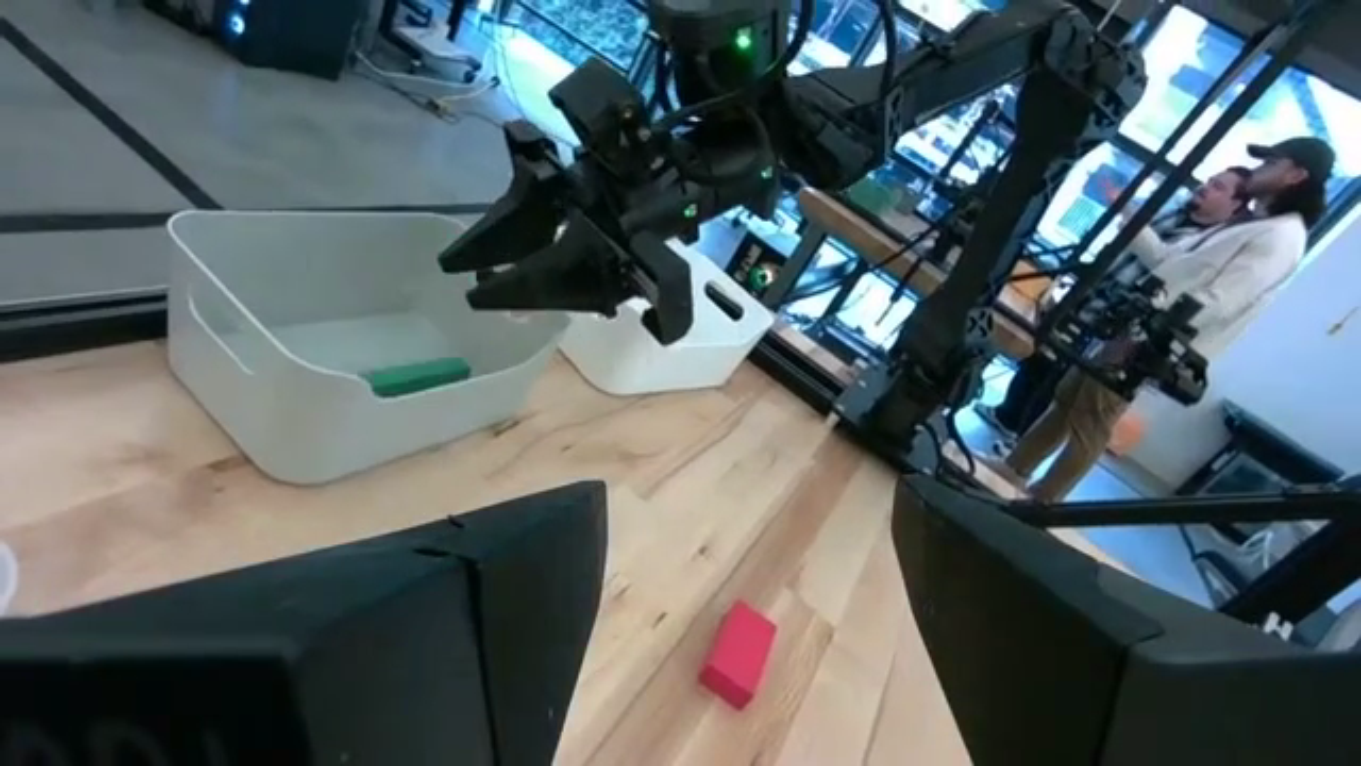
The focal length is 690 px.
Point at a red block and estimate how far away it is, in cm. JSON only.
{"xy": [734, 667], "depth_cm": 38.0}
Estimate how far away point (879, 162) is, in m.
0.45
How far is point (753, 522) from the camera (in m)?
0.53
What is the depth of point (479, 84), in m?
3.90
